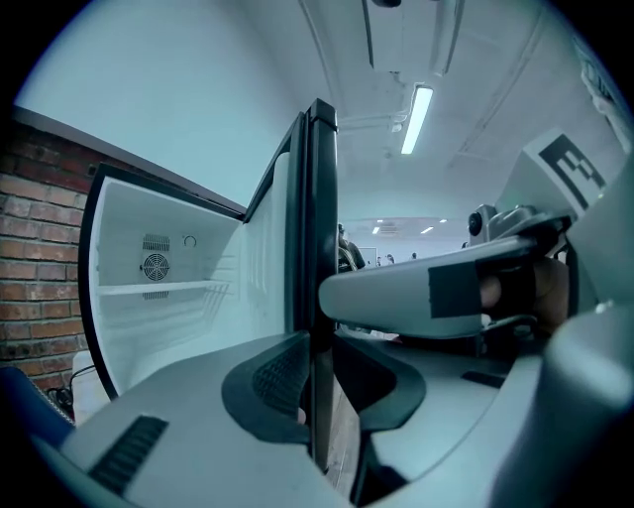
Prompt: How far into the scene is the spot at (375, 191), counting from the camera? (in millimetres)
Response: Close to 2908mm.

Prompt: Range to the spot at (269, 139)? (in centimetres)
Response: Roughly 104.0cm from the viewpoint.

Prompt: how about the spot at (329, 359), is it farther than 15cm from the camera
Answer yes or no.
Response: no

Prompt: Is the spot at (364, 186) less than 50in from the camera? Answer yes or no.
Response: no

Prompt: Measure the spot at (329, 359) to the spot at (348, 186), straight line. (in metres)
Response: It comes to 3.337m.

